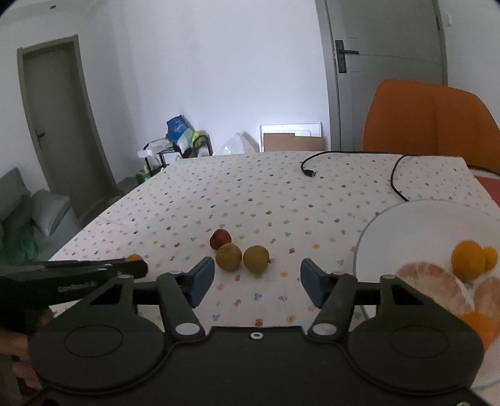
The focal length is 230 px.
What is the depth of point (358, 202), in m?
0.29
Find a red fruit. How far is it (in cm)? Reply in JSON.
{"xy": [220, 239], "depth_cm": 25.0}
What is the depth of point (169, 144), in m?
1.90
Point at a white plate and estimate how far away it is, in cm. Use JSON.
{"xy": [416, 225], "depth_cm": 20.2}
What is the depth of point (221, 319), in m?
0.18
